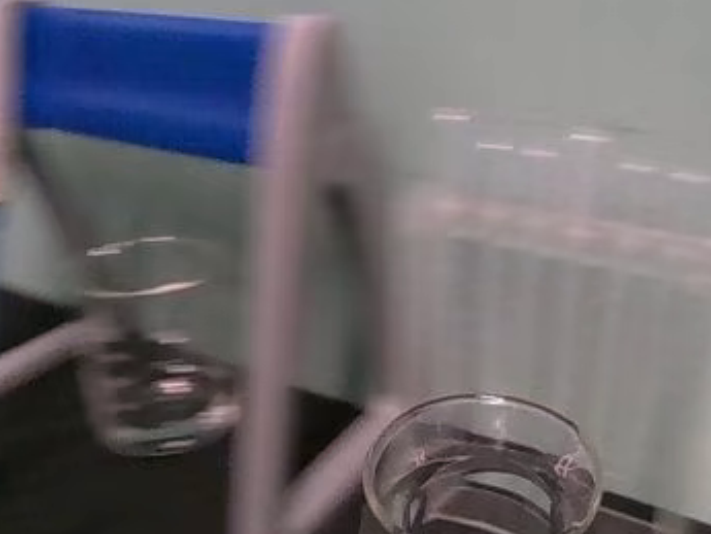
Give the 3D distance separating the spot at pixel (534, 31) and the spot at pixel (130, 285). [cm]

~29.9 centimeters

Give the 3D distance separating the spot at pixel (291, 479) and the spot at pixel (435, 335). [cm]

~13.8 centimeters

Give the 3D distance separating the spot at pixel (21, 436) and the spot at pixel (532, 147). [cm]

~38.9 centimeters

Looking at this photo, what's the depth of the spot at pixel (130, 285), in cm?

~53.8 centimeters

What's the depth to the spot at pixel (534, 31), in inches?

~15.9 inches

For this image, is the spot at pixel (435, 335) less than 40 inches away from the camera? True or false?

True

